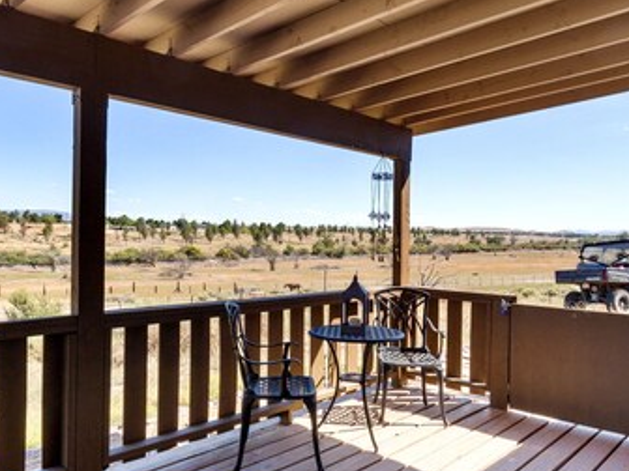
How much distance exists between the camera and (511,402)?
409 cm

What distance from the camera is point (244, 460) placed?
122 inches

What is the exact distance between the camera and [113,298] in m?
3.80

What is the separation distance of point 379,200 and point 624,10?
2791 mm

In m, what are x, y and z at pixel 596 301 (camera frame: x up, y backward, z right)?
(-0.75, -5.85, 3.09)

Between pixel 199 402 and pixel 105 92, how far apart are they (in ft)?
6.43

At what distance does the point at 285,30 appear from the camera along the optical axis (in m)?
3.02

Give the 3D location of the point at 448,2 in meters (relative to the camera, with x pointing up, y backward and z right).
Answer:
(1.16, -2.74, 0.67)

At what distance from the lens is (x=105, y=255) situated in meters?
2.81

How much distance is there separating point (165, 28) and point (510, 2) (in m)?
1.76

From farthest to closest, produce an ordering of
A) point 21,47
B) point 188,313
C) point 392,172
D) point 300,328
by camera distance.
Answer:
1. point 392,172
2. point 300,328
3. point 188,313
4. point 21,47

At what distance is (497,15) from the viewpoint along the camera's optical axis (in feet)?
8.42

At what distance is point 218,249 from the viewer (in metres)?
6.62

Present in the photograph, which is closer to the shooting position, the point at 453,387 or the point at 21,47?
the point at 21,47

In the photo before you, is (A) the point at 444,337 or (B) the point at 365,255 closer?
(A) the point at 444,337

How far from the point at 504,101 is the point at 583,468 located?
2621 millimetres

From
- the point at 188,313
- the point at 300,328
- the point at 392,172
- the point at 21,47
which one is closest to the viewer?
the point at 21,47

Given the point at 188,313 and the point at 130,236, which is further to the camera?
the point at 130,236

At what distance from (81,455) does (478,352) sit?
3.11 meters

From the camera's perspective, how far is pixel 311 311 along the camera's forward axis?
4.26 metres

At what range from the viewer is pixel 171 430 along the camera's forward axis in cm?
318

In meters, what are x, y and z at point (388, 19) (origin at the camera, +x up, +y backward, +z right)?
(1.14, -2.91, 0.39)

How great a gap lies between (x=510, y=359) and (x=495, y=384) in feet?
0.75
